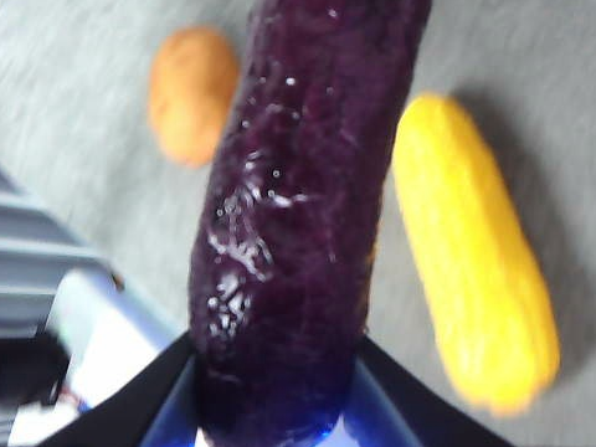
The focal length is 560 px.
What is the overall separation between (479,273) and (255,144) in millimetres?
150

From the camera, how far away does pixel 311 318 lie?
0.100m

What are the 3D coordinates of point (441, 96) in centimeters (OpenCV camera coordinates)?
(7.1, -6.3, 28.1)

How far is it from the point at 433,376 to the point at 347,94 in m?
0.203

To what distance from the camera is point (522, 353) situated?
21.1cm

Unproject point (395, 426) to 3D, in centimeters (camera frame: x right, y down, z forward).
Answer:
(1.5, 3.2, 8.9)

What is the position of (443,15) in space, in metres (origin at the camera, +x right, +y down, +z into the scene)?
(0.073, -0.104, 0.286)

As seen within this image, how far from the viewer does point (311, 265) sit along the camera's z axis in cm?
9.8

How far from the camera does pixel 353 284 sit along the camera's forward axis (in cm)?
10.2

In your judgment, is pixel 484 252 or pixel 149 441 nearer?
pixel 149 441

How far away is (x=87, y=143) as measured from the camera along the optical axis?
1.680 ft

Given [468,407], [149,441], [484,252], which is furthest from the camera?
[468,407]

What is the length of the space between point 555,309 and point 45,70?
551 millimetres

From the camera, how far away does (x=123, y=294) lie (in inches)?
18.53

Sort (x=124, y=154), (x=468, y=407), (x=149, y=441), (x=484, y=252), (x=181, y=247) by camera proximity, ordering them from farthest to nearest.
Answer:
(x=124, y=154), (x=181, y=247), (x=468, y=407), (x=484, y=252), (x=149, y=441)

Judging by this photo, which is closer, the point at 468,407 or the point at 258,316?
the point at 258,316

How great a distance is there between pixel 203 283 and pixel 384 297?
19.7cm

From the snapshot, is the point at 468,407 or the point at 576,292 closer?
the point at 576,292

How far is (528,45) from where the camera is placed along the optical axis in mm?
257

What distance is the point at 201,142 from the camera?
0.344 m

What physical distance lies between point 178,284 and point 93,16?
29.3 cm

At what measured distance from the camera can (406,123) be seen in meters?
0.253

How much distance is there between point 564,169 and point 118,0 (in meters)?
0.417
